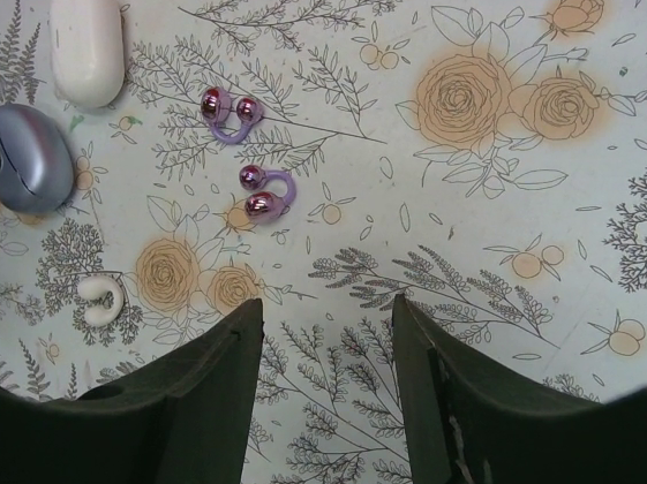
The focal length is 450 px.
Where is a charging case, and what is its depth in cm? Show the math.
Position in the image: (85, 29)
Edge pixels: (52, 45), (122, 41)
Size in the image = sqrt((122 - 52)^2 + (45 - 41)^2) = 70 px
Real size ≈ 3.6 cm
Depth = focal length * real size / size in the image = 450 * 3.6 / 70 = 23.1 cm
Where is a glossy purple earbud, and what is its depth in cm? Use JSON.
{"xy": [263, 205], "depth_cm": 21.1}
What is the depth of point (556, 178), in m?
0.19
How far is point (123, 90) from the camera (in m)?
0.25
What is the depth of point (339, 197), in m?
0.21
